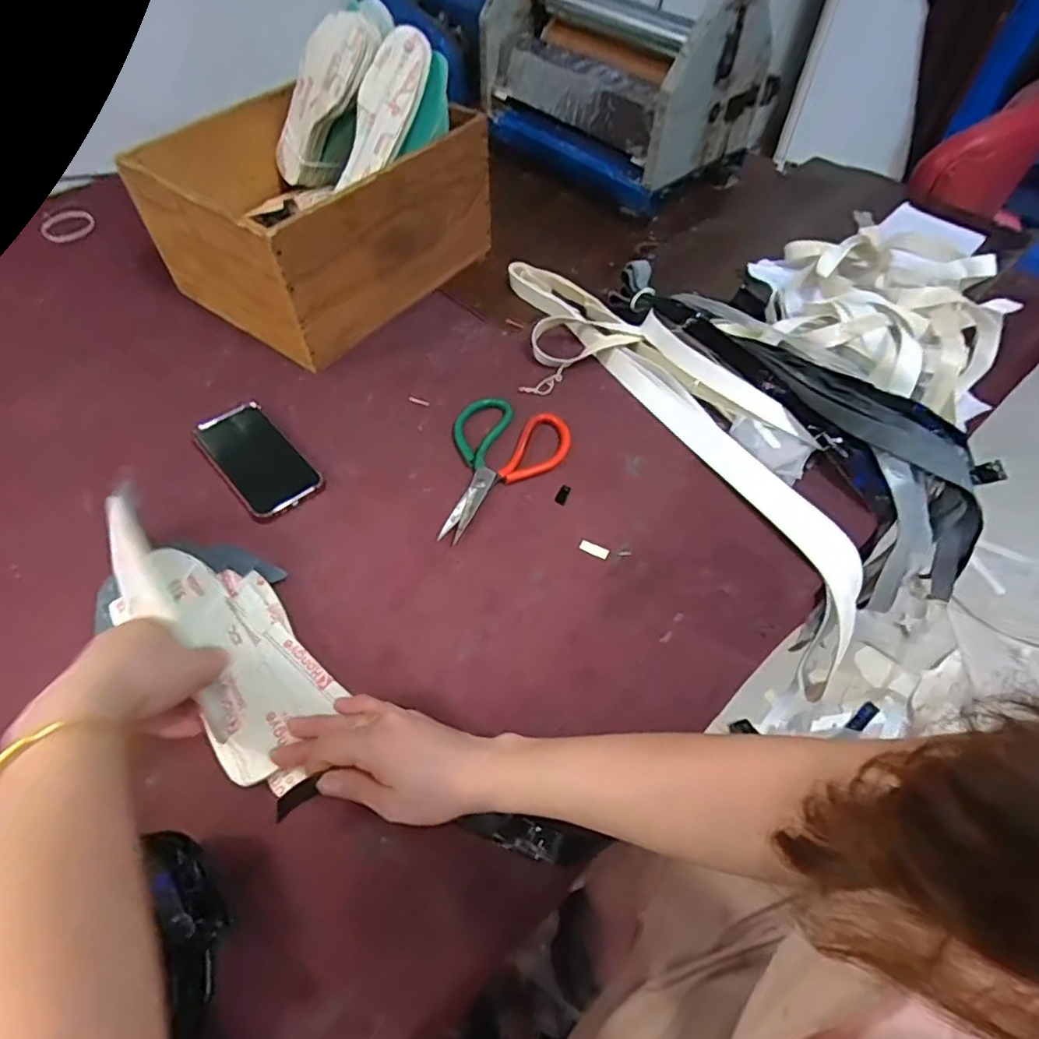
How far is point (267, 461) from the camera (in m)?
0.61
